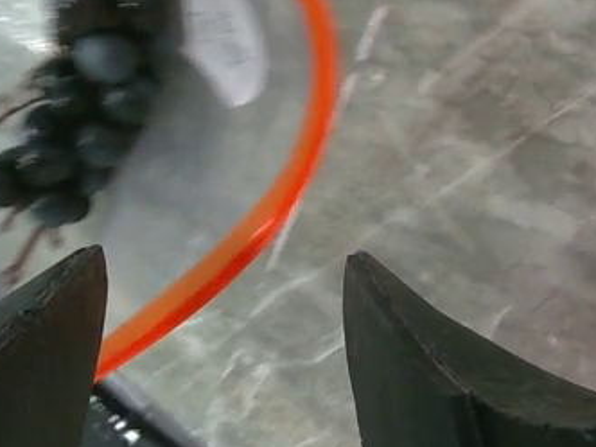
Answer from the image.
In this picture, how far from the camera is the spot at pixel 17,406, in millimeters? 94 mm
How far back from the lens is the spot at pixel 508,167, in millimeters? 211 mm
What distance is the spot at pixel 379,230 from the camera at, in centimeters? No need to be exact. 24 cm
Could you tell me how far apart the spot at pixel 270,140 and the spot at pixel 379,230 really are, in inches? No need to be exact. 2 in
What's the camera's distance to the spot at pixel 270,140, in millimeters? 248 mm
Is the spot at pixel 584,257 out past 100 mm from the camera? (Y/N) Y
